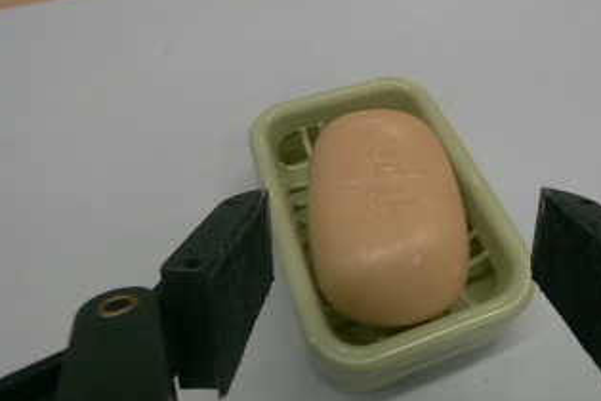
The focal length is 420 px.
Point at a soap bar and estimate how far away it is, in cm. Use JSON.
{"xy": [388, 235], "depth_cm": 13.3}
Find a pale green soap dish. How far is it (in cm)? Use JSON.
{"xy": [365, 356], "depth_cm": 12.6}
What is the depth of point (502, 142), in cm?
21.3
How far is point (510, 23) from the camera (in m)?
0.27
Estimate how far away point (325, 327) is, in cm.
12.9
